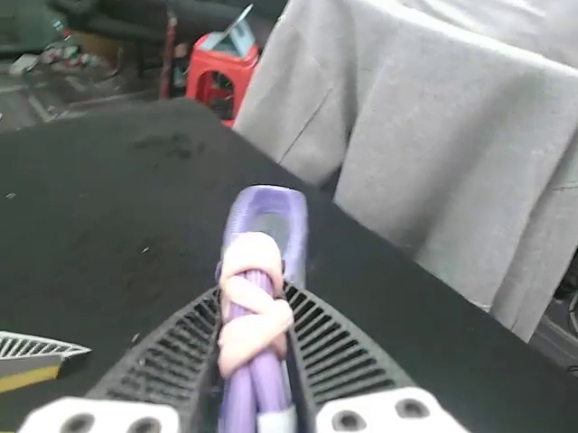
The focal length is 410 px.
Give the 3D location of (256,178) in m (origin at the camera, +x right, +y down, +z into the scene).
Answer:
(-0.039, -0.046, 0.558)

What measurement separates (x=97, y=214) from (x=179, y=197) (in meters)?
0.094

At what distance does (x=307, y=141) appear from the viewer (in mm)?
635

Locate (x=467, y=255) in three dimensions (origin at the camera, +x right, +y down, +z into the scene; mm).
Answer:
(231, 56, 519)

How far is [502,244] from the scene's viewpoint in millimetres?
489

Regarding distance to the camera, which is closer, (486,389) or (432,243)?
(486,389)

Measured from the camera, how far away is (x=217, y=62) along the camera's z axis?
1440 mm

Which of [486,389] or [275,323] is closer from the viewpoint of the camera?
[275,323]

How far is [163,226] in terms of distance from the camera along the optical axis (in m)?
0.468

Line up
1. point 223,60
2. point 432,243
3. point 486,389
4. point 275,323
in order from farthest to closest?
1. point 223,60
2. point 432,243
3. point 486,389
4. point 275,323

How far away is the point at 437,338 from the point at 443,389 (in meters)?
0.054

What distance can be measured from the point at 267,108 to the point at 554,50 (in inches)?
15.18

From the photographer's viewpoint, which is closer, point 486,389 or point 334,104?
point 486,389

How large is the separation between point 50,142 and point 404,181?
18.81 inches

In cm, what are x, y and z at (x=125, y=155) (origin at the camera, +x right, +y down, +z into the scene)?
(-21.3, -7.5, 55.2)

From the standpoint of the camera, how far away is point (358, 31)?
0.547 m

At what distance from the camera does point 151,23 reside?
1.587m

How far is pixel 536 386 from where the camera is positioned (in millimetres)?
399

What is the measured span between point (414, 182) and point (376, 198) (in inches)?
2.34

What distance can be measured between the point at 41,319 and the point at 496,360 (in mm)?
436

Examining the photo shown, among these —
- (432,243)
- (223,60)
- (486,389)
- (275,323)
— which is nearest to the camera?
(275,323)

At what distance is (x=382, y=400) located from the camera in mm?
80

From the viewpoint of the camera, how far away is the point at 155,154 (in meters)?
0.563
